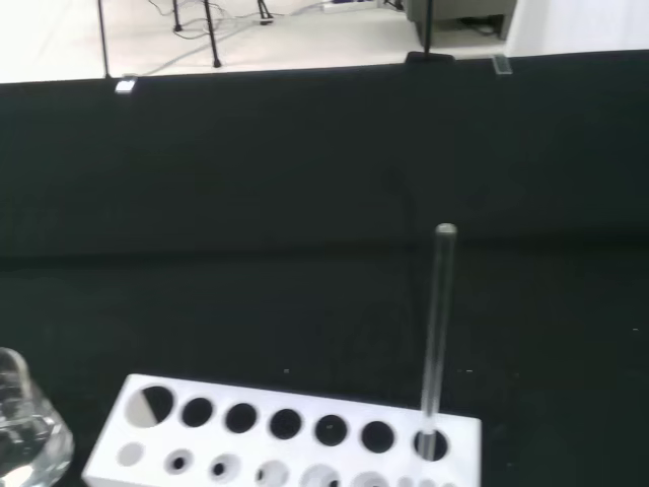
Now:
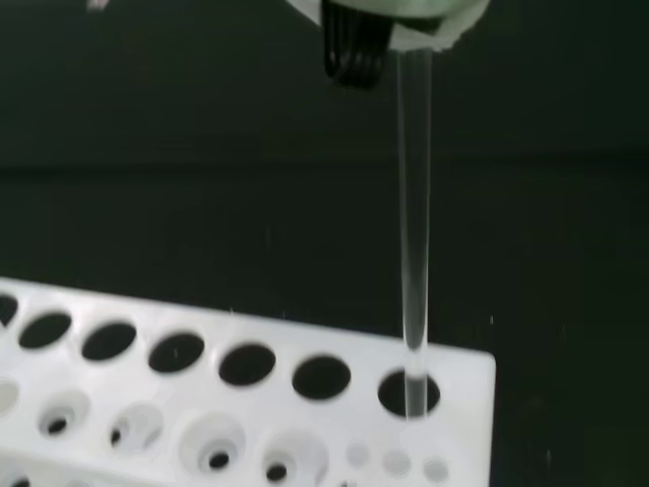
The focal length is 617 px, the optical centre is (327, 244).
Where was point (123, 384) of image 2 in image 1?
[258, 447]
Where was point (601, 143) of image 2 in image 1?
[541, 222]
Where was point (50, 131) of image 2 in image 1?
[113, 219]
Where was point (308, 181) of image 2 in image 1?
[327, 260]
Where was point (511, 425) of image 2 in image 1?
[487, 446]
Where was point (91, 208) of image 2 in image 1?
[164, 289]
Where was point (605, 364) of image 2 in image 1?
[546, 400]
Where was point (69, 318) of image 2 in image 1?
[207, 401]
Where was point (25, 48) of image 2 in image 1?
[70, 134]
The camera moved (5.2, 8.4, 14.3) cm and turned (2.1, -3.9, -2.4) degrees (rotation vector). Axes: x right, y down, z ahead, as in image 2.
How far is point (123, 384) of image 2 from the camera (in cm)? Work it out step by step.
Match in image 1: (258, 447)
Lens distortion: small
Without the rotation = (258, 447) rotated by (-2.1, 3.9, 2.4) degrees = (291, 469)
Shift in x = 291 - 123 = 168 px
Pixels from centre = 291 - 327 = -36 px
Depth = (focal length × move right - pixels from centre × move ahead) / shift = (617 × 5.2 - (-36) × 14.3) / 168 = (3208.4 - (-514.8)) / 168 = 3723.2 / 168 = 22.2 cm
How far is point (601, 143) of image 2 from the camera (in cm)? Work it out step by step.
Match in image 1: (541, 222)
Lens distortion: small
Without the rotation = (541, 222) rotated by (-2.1, 3.9, 2.4) degrees = (589, 254)
Shift in y = 254 - 143 = 111 px
Pixels from centre = 254 - 244 = 10 px
Depth = (focal length × move down - pixels from centre × move ahead) / shift = (617 × 8.4 - 10 × 14.3) / 111 = (5182.8 - 143) / 111 = 5039.8 / 111 = 45.4 cm
